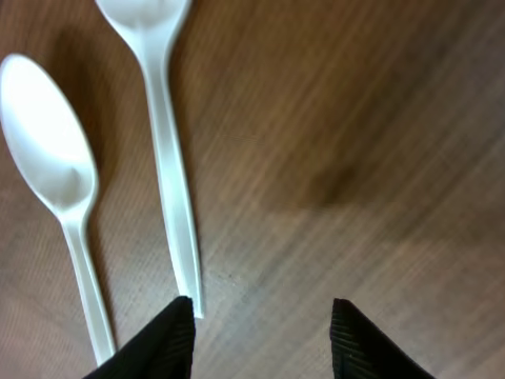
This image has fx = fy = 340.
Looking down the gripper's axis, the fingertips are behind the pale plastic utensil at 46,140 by 5.8 centimetres.
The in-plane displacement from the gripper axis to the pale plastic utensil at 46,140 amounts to 8.6 centimetres left and 3.2 centimetres up.
